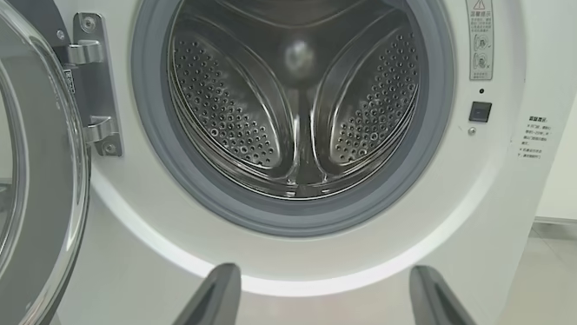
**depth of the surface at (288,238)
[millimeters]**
500

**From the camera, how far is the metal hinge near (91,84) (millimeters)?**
432

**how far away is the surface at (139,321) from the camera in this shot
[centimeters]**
52

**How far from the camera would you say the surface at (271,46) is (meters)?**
0.72

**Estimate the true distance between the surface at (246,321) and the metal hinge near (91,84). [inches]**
12

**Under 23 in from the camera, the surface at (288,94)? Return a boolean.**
false

